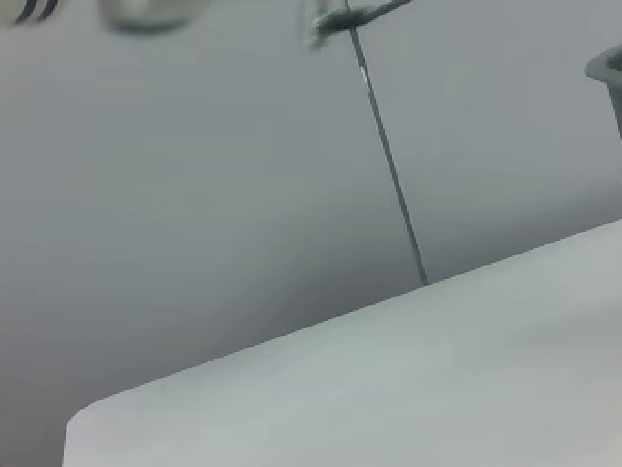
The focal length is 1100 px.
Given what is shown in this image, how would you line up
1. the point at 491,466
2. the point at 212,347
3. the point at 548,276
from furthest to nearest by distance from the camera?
the point at 212,347
the point at 548,276
the point at 491,466

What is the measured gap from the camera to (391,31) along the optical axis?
2.822 feet

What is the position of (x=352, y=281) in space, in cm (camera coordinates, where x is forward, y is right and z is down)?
(91.7, 3.5, 4.0)

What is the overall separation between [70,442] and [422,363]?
252mm

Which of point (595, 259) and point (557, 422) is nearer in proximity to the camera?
point (557, 422)

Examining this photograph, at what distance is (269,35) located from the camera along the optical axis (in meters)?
0.855

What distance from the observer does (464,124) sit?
886 millimetres

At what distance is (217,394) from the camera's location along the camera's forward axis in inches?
30.11

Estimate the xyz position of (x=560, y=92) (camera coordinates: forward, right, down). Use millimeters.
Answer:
(882, 198, -112)

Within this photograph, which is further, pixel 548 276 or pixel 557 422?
pixel 548 276

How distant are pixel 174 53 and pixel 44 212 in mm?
165

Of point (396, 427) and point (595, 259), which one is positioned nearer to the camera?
point (396, 427)

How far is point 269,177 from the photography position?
2.910 ft

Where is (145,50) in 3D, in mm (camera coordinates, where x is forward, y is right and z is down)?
(850, -129, -142)

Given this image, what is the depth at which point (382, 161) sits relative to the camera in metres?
0.890

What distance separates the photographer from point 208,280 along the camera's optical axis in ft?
2.971

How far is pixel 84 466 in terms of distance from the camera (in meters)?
0.726

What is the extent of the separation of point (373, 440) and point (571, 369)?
0.123 metres

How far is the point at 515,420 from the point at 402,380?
0.332 feet

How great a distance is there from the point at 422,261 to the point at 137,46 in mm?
289

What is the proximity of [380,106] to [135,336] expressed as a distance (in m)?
0.276

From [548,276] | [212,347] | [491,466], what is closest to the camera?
[491,466]

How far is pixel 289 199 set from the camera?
893 mm
